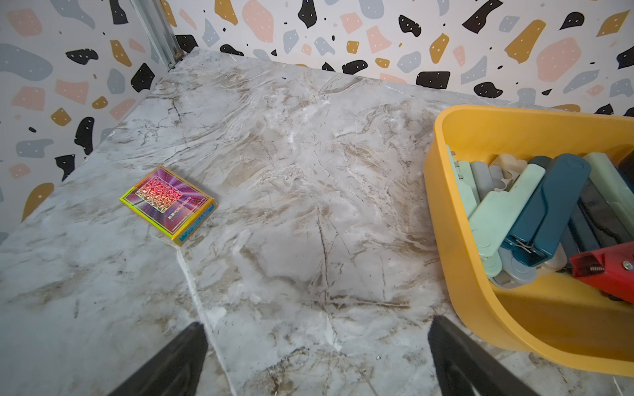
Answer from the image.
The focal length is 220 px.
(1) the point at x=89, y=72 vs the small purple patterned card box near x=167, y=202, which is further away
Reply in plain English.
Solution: For the point at x=89, y=72 versus the small purple patterned card box near x=167, y=202, the deeper object is the point at x=89, y=72.
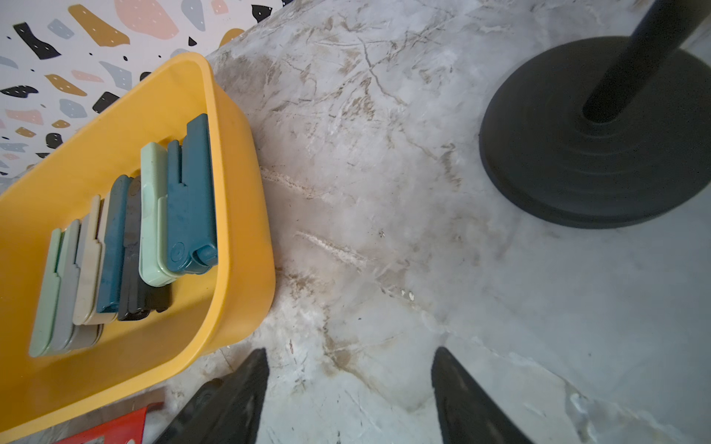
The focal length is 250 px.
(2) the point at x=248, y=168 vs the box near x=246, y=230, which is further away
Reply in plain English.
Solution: For the point at x=248, y=168 versus the box near x=246, y=230, the deeper object is the point at x=248, y=168.
